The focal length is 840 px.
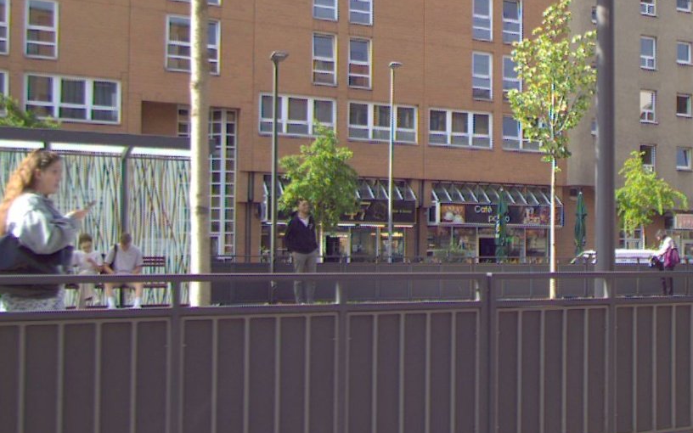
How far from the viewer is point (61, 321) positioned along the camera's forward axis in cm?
333

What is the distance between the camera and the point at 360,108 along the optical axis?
42.3 meters

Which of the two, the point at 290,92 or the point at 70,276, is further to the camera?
the point at 290,92

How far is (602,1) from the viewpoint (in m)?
4.31

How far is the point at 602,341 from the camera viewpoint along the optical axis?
419cm

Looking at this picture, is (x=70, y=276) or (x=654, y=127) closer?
(x=70, y=276)

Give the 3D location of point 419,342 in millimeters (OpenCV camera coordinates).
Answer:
(342, 557, 3835)

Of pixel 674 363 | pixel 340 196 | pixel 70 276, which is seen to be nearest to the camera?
pixel 70 276

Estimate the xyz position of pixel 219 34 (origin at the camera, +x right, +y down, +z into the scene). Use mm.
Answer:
(-5073, -7222, 35690)

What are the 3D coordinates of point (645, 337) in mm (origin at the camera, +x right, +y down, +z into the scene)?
(1577, 614, 4237)

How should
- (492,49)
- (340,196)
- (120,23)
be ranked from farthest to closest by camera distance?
(492,49) > (120,23) > (340,196)

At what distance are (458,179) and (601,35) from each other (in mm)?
38708

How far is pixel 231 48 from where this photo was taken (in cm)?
3573

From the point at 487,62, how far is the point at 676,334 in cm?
3658

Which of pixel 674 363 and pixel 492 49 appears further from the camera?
pixel 492 49

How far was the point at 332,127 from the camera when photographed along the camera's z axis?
122ft

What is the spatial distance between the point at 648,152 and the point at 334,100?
55.7ft

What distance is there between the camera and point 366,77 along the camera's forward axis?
3781 cm

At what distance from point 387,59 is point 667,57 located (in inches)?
717

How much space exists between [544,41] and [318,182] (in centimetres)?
1441

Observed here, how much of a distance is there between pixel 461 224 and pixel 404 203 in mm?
4038

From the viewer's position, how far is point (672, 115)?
42217mm

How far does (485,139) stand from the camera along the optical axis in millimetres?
39560
